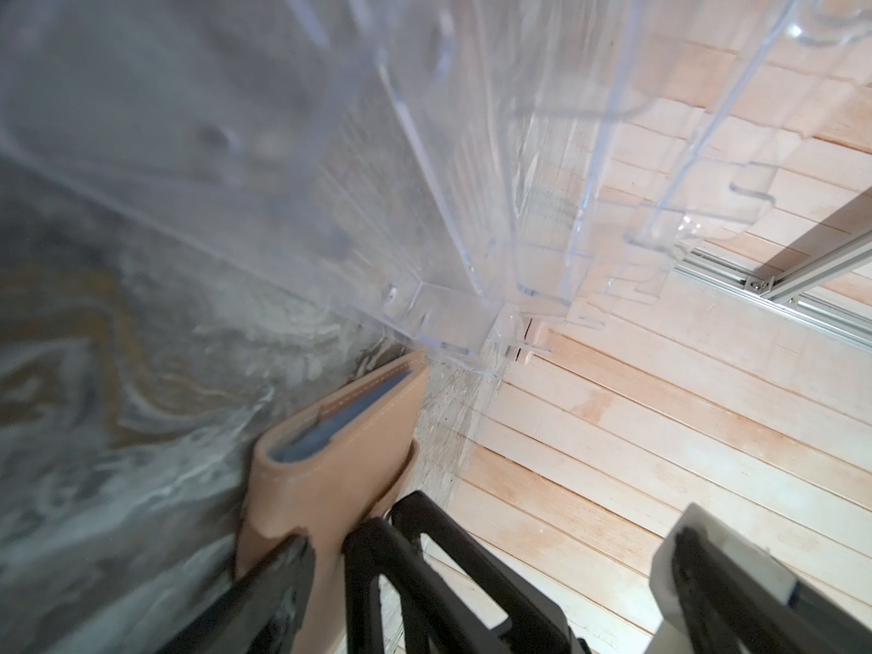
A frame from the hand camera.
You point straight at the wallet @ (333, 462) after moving 0.042 m left and 0.016 m up.
